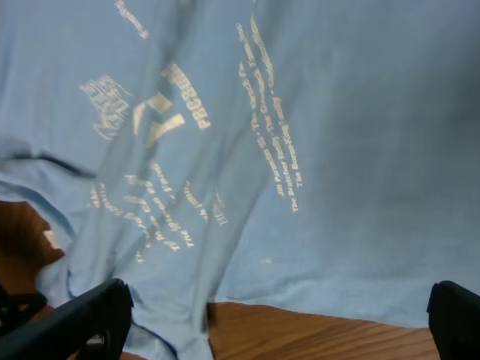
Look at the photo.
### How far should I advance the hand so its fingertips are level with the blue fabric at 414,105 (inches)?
5

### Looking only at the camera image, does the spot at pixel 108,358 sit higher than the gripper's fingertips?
no

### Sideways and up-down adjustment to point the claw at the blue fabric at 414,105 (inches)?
right 3 / up 1

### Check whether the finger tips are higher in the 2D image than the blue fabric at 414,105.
no

